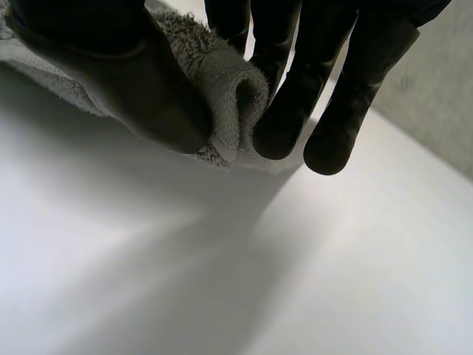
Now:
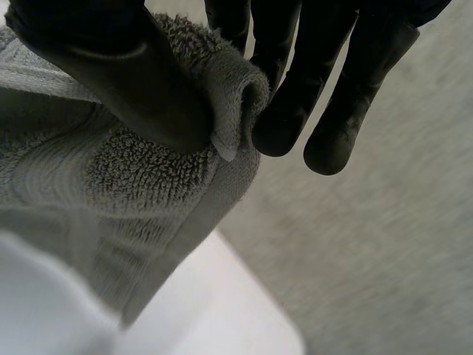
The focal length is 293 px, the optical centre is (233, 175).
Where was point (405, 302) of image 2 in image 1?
out of view
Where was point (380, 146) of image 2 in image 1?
out of view
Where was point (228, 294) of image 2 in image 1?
[471, 212]
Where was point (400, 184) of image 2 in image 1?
out of view
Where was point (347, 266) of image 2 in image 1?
out of view
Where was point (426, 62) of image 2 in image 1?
out of view
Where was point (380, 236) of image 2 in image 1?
out of view
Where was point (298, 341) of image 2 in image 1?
out of view
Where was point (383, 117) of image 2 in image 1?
out of view
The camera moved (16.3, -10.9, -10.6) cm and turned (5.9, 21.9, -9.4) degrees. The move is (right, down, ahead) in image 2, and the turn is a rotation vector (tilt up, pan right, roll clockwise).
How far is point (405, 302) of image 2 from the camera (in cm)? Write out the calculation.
Same point in image 1: out of view, so can't triangulate
Estimated depth ≈ 62.0 cm
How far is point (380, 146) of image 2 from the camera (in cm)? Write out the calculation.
Same point in image 1: out of view, so can't triangulate
Estimated depth ≈ 60.7 cm
